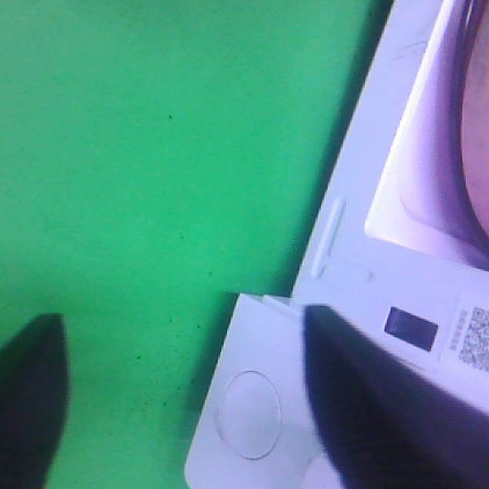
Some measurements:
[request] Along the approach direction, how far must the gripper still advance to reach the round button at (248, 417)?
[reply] 8.7 cm
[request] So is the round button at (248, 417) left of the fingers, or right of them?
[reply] right
